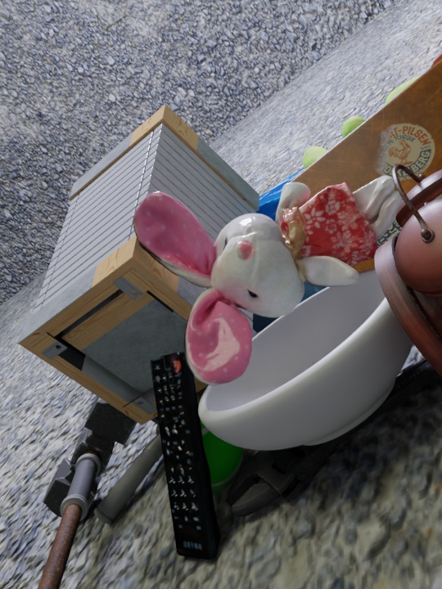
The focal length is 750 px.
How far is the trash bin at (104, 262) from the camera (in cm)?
72.3
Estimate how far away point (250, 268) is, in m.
0.515
